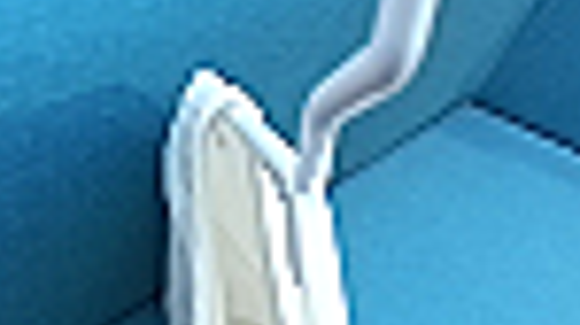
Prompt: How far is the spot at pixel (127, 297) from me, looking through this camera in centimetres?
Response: 50.9

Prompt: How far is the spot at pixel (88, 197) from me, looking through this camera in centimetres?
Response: 39.4

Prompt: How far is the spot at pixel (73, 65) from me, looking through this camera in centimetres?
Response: 33.1

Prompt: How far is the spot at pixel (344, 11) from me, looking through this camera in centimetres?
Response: 48.9

